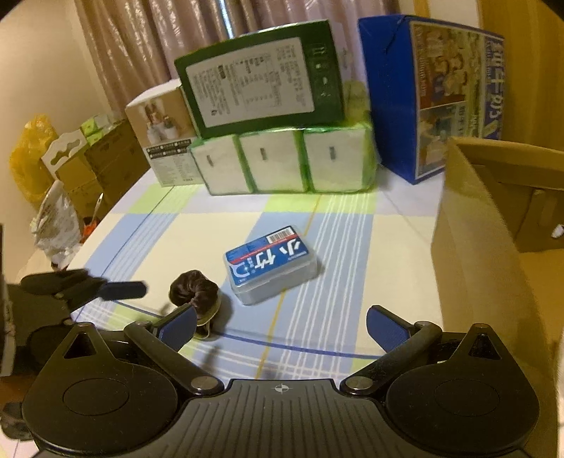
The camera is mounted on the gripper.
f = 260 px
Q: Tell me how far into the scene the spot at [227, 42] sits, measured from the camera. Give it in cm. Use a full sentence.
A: The spot at [227, 42] appears at a camera distance of 23.8 cm.
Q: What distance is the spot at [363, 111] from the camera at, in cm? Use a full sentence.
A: The estimated depth of the spot at [363, 111] from the camera is 32.1 cm.
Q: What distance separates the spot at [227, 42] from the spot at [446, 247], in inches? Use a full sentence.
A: The spot at [227, 42] and the spot at [446, 247] are 12.4 in apart.
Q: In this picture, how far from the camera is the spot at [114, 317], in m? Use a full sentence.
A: The z-distance from the camera to the spot at [114, 317] is 0.282 m.
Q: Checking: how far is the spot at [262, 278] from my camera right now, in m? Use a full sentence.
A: The spot at [262, 278] has a depth from the camera of 0.244 m.
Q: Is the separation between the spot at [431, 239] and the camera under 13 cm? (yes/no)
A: No.
